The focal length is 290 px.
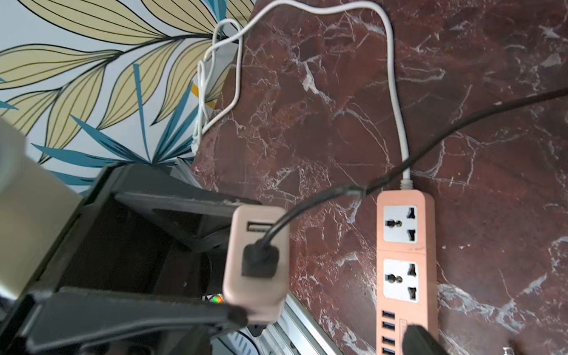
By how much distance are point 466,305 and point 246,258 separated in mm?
242

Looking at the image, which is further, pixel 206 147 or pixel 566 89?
pixel 206 147

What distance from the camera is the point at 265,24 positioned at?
20.79 inches

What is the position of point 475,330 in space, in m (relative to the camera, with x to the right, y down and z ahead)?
(0.172, 0.128, 0.245)

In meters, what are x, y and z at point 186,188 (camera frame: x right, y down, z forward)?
(-0.049, 0.005, 0.151)

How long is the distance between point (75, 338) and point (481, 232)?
296 millimetres

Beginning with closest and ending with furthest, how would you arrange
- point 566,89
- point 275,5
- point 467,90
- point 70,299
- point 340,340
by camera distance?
point 70,299, point 566,89, point 467,90, point 340,340, point 275,5

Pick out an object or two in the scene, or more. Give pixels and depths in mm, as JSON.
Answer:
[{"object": "power strip", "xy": [406, 254], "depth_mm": 267}, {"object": "pink adapter", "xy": [257, 291], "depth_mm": 112}]

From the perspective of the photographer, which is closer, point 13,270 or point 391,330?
point 13,270

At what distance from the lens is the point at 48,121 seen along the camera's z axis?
1.678 feet

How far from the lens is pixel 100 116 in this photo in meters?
0.552

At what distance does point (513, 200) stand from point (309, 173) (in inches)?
9.29

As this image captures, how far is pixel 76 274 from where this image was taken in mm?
138

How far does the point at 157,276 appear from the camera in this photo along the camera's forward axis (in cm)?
17.5

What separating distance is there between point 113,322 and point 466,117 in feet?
1.033

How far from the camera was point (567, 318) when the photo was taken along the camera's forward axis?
0.206 m

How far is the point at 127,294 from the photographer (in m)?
0.122

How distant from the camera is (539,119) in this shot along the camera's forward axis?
23.4 cm
